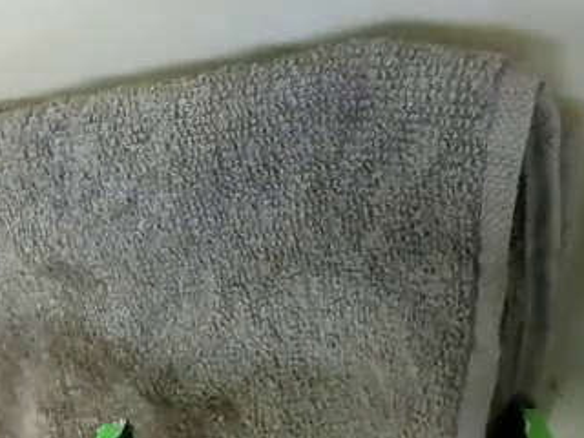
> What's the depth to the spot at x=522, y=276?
It's roughly 12.0 cm from the lens.
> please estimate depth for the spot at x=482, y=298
11.4 cm.
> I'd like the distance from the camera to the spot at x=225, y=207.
12.8 cm, roughly.
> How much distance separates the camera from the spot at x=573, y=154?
Around 12.0 cm.
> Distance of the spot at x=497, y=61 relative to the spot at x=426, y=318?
My estimate is 4.8 cm.
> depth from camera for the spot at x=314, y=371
13.7 cm.
